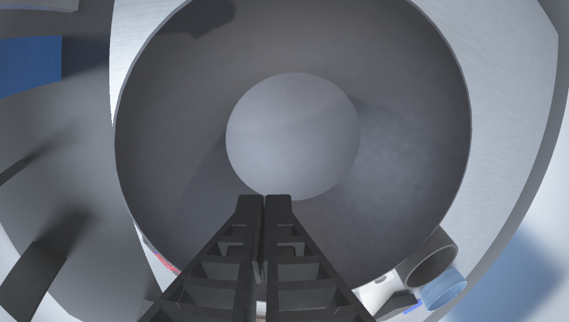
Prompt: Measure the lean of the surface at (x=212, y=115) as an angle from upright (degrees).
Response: 44

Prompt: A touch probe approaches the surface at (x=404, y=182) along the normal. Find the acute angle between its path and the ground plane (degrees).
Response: 34

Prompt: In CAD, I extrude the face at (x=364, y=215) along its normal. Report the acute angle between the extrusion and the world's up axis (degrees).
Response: 51

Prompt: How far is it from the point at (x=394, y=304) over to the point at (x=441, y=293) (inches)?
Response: 4.3

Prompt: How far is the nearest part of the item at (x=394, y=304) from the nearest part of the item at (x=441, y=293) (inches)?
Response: 0.9

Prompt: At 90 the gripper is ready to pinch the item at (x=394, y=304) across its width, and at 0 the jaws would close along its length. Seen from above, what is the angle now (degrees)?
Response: 78

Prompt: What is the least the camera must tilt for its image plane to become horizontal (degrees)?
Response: 26

